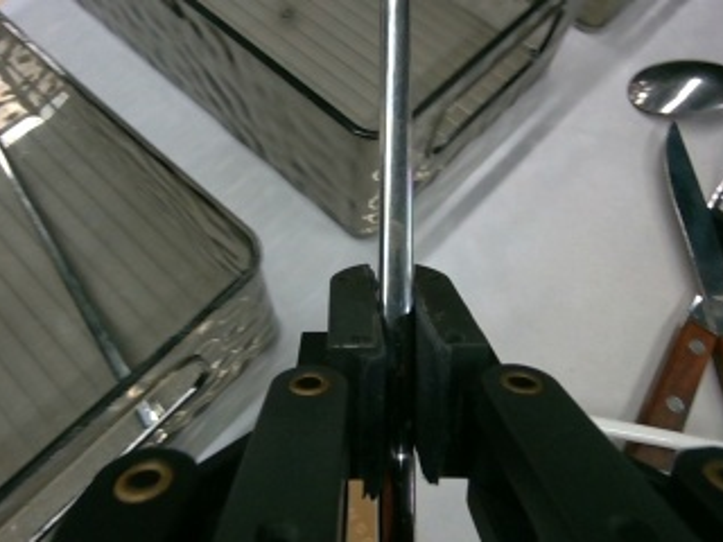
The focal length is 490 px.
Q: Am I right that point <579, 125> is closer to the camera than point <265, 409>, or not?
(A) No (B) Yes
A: (A) No
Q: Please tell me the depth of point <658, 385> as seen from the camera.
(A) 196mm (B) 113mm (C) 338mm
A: (A) 196mm
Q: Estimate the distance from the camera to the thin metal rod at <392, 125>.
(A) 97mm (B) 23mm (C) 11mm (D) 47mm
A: (A) 97mm
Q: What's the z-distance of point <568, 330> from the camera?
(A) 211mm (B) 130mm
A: (A) 211mm
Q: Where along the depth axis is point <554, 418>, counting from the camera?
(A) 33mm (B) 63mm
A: (B) 63mm
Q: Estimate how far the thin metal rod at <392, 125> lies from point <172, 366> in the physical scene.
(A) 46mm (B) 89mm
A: (B) 89mm
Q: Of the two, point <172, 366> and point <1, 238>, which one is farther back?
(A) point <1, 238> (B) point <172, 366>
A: (A) point <1, 238>
